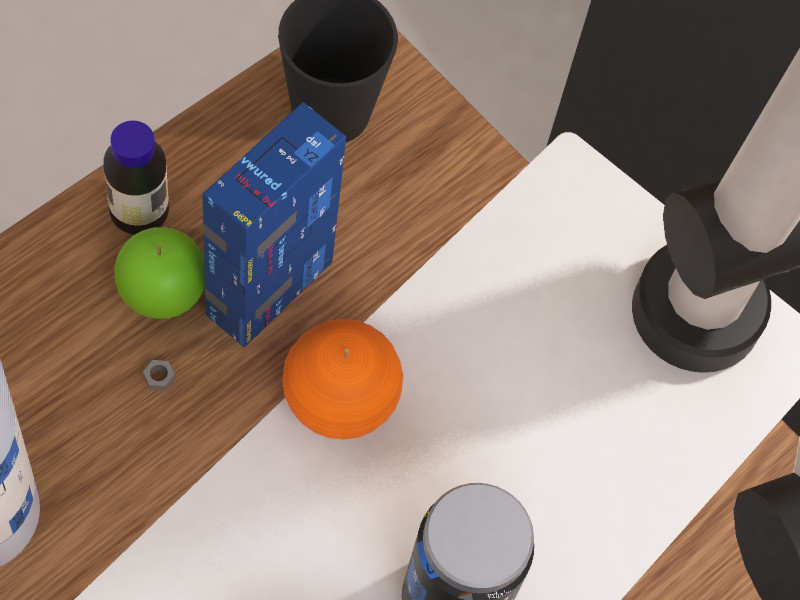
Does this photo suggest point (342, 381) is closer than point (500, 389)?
Yes

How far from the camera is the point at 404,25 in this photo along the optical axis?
236.1cm

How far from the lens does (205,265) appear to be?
1.240 metres

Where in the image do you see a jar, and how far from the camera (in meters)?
(471,547), 1.108 meters

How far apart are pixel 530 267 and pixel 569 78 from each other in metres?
0.678

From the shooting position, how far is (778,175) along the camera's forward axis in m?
1.099

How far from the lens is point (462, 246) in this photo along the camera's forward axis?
135.5 cm

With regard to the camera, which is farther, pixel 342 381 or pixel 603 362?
pixel 603 362

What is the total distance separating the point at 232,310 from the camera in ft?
4.154

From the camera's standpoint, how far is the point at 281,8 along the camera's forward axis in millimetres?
2357

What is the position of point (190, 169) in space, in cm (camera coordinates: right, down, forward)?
(-15.6, -9.7, 136.4)

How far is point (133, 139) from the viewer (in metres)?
1.256

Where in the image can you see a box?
(272, 223)

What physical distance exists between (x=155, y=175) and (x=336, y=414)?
0.702 ft

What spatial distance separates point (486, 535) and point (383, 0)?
137.3 centimetres

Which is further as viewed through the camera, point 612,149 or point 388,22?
point 612,149

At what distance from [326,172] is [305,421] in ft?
0.570

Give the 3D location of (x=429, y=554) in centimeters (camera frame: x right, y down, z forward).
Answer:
(1.8, 15.4, 110.6)

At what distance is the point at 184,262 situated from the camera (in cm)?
126.9
